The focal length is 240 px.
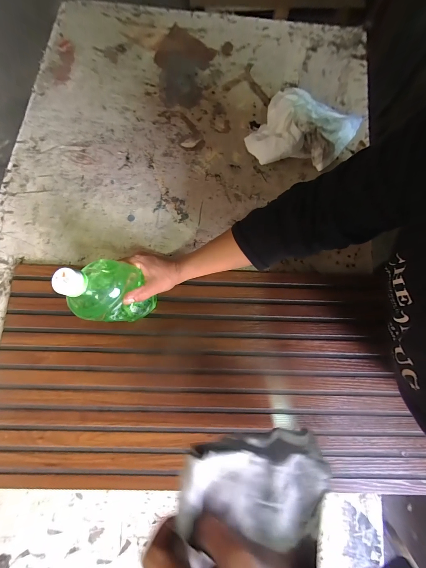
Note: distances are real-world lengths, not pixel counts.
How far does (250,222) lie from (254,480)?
1.011 feet

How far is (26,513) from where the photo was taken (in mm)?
396

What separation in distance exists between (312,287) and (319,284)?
0.050 ft

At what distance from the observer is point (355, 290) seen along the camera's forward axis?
476 mm

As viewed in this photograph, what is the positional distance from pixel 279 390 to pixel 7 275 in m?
0.559

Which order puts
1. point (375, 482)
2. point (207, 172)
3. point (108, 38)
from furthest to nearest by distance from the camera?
point (108, 38)
point (207, 172)
point (375, 482)

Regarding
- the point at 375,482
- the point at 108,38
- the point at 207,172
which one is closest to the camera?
the point at 375,482

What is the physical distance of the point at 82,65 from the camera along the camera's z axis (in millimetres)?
590

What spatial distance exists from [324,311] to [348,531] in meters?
0.357

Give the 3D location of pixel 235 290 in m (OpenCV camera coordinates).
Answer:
(0.043, 0.012, 0.467)

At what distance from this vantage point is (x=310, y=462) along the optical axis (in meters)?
0.270

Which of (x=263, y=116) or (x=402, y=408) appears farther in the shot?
(x=263, y=116)

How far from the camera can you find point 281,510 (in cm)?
23.9

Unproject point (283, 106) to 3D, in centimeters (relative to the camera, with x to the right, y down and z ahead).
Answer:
(14.8, -37.1, 51.2)

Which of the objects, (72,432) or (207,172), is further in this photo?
(207,172)

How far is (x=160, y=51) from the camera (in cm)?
62.3

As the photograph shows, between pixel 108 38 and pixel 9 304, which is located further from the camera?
pixel 108 38

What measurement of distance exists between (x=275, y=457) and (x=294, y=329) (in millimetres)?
225

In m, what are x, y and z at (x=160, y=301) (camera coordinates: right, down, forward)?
(-0.099, 0.032, 0.460)

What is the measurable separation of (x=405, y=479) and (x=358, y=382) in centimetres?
16.3

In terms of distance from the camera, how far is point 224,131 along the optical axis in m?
0.566

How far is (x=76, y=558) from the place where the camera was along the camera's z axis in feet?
1.263

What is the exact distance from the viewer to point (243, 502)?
0.236m
